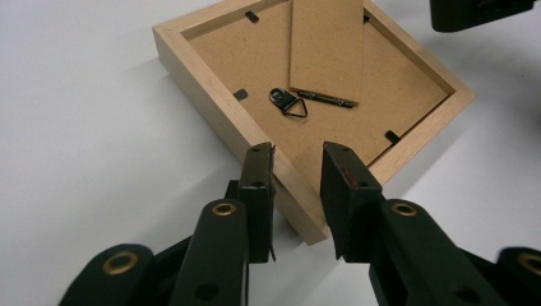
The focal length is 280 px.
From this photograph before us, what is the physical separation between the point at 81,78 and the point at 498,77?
11.11 inches

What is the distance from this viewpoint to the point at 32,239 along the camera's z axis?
0.108 m

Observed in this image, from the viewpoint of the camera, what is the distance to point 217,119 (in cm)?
11.3

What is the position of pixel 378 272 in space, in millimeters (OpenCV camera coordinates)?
(27, 30, 68)

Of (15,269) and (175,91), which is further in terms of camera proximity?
(175,91)

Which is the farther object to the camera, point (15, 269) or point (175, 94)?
point (175, 94)

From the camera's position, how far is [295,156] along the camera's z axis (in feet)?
0.355

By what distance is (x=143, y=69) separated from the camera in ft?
0.502

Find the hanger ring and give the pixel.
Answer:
(287, 101)

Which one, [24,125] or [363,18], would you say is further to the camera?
[363,18]

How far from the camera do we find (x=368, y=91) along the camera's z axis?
0.446ft

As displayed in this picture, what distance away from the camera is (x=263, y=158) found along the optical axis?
85 millimetres

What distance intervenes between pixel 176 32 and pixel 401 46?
0.393 feet

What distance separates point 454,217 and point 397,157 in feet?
0.235

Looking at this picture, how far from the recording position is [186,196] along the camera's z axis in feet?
0.418

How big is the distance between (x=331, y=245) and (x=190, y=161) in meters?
0.078

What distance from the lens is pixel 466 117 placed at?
186 mm

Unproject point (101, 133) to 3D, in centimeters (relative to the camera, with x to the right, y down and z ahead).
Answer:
(-8.2, -1.0, 13.3)
